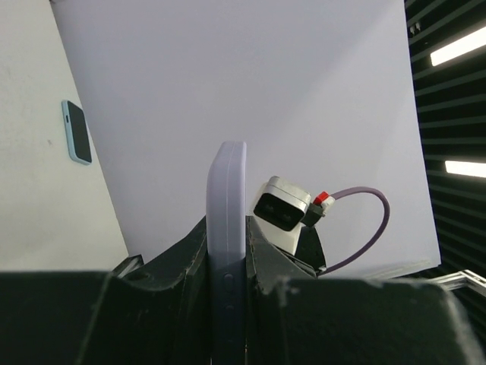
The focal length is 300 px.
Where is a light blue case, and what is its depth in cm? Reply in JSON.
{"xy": [225, 193], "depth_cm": 9.2}
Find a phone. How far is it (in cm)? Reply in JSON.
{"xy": [74, 122], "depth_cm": 71.0}
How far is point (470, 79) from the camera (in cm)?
210.9
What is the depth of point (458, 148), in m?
2.40
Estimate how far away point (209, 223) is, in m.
0.09
